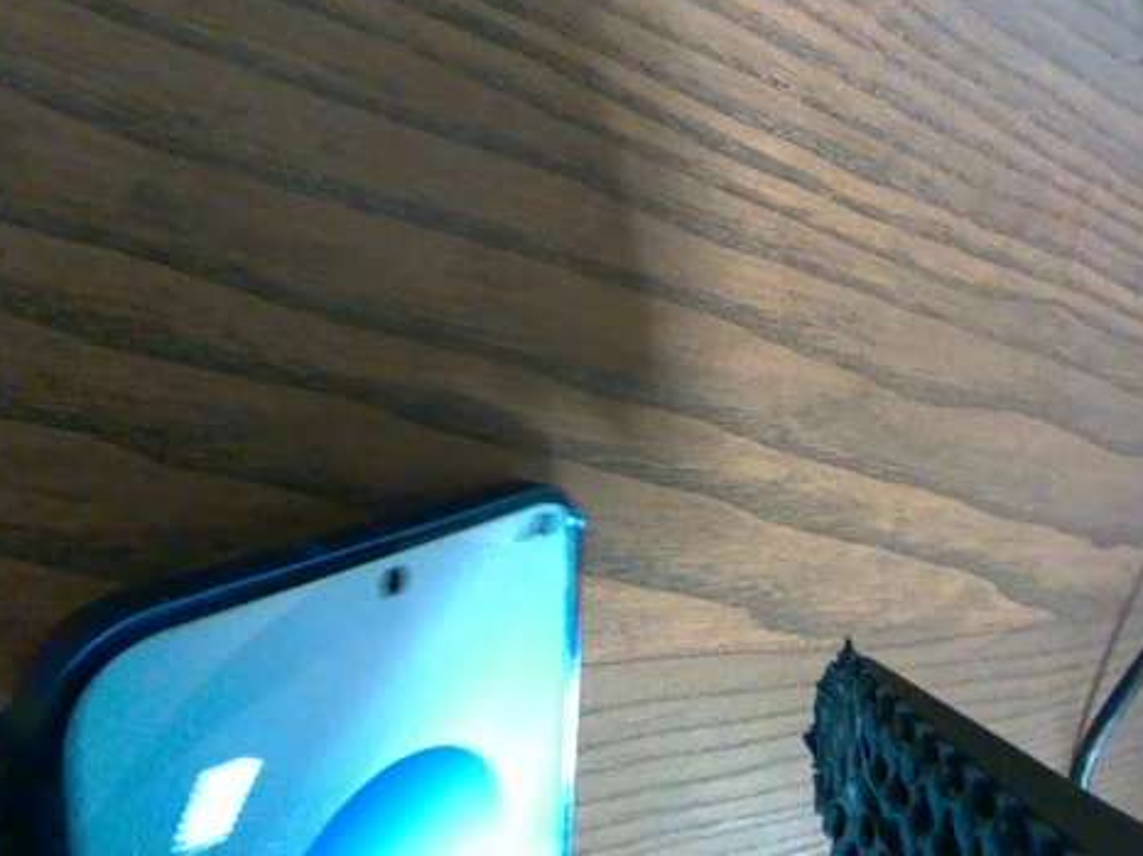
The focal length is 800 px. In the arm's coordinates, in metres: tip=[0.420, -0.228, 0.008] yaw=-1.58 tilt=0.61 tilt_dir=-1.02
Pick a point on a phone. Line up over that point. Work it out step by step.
Phone: at (305, 705)
Where the gripper would land: (461, 678)
Gap right in the image ≈ -0.021 m
Gap up in the image ≈ 0.003 m
Image right, in the arm's axes = (cos(yaw), sin(yaw)) = (cos(-1.58), sin(-1.58)) = (-0.009, -1.000)
Image up, in the arm's axes = (-sin(yaw), cos(yaw)) = (1.000, -0.009)
Move = gap right × image right + gap up × image up = -0.021 × (-0.009, -1.000) + 0.003 × (1.000, -0.009) = (0.003, 0.021) m
New position = tip + move = (0.420, -0.228) + (0.003, 0.021) = (0.423, -0.207) m
Length of the move = √(0.003² + 0.021²) = 0.021 m
Already lined up (within 0.02 m)? 0.021 ≥ 0.02, so no
